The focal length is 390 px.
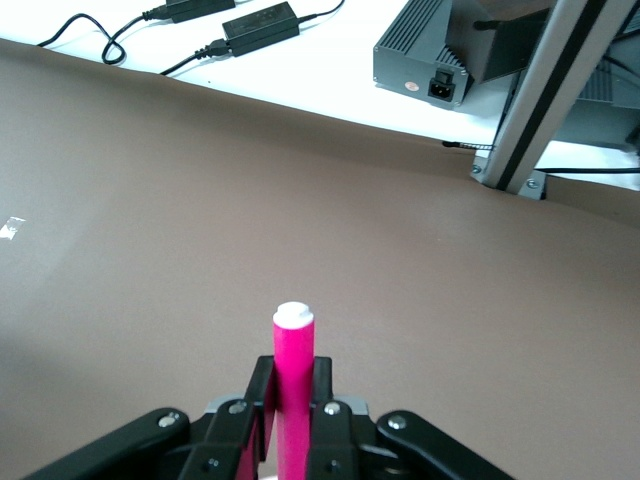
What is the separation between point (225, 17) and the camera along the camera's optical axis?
0.636 metres

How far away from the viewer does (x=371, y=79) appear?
0.527 meters

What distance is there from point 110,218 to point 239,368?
250mm

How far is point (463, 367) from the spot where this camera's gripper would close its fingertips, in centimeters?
22.8

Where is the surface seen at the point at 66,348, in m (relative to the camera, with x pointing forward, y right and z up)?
(0.387, -0.259, -0.108)

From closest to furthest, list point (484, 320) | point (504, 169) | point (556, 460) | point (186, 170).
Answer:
1. point (556, 460)
2. point (484, 320)
3. point (504, 169)
4. point (186, 170)

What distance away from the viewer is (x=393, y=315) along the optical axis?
1.212 feet

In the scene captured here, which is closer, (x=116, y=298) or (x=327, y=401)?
(x=327, y=401)

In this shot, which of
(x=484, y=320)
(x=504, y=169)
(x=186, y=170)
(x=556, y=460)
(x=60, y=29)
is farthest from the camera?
(x=60, y=29)

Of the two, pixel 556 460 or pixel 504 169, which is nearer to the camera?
pixel 556 460

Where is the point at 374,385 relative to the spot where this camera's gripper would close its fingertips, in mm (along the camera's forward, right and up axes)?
(178, 57, -68)

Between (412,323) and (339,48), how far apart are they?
417 mm

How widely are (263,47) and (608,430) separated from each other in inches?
24.29

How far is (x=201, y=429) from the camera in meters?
0.114

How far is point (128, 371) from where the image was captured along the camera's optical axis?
370 millimetres

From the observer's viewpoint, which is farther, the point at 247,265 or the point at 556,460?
the point at 247,265

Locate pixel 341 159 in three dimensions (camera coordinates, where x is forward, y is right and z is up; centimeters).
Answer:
(46.5, 2.3, 9.9)

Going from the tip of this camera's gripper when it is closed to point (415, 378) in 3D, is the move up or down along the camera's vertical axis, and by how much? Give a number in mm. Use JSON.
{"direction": "down", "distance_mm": 61}

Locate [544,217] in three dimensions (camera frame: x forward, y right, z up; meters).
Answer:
(0.400, 0.231, 0.025)

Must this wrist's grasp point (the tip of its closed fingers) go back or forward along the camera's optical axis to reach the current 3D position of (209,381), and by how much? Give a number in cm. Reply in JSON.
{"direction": "forward", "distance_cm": 19.4}

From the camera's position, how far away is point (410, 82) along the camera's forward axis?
0.487 m

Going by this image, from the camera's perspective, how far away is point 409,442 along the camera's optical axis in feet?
0.332

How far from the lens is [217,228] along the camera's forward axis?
438mm

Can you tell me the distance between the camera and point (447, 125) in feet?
1.554

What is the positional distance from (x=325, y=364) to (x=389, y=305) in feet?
0.767

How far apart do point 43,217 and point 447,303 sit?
1.585 feet

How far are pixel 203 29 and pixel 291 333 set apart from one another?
645mm
